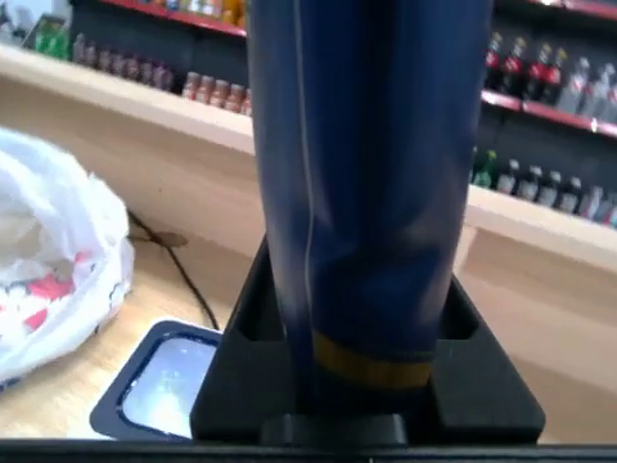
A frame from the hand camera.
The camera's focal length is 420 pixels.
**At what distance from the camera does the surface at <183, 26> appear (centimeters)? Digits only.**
203.4

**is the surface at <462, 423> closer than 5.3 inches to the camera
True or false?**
True

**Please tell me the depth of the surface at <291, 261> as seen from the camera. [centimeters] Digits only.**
6.0

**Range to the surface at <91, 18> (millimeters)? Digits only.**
2116

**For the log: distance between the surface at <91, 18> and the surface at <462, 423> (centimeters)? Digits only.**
257.9

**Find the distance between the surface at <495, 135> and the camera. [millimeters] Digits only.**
1838

